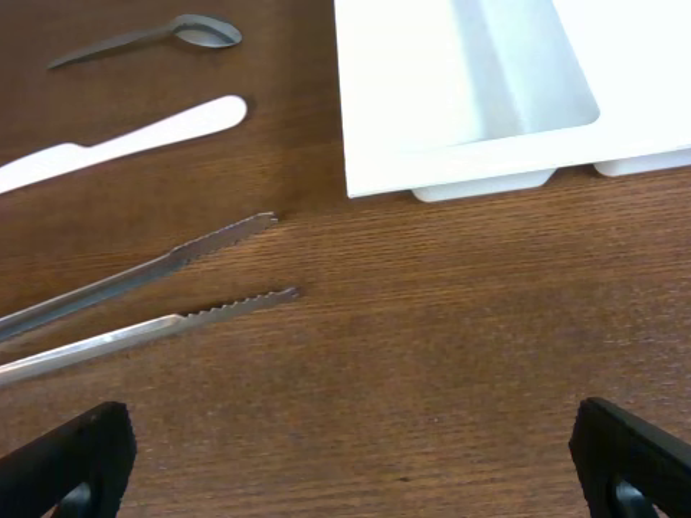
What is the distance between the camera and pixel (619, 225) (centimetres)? I'd estimate 18.9 centimetres.
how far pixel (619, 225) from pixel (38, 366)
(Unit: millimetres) Just about 257 millimetres.
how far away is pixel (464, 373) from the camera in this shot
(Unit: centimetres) Roughly 17.4 centimetres.
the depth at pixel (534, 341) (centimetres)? 17.4 centimetres.
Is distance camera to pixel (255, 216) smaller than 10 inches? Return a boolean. true
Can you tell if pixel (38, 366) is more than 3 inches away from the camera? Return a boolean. true
